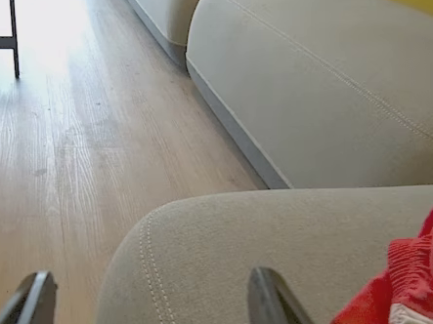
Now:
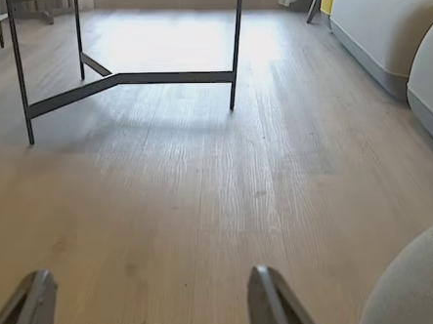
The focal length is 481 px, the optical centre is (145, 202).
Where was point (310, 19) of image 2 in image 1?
out of view
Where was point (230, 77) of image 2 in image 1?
[10, 43]
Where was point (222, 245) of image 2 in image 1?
out of view
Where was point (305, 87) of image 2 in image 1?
[95, 53]
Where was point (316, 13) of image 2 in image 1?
out of view
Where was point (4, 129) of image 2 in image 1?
out of view
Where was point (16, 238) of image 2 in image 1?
out of view
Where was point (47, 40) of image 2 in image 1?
out of view
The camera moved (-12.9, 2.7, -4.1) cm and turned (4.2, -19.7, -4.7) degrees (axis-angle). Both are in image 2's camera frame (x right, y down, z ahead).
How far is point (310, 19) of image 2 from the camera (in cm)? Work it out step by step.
Match in image 1: out of view, so can't triangulate
Depth by eye ~ 278.0 cm
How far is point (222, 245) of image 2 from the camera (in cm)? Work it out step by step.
Match in image 1: out of view, so can't triangulate
Depth by eye ~ 98.2 cm
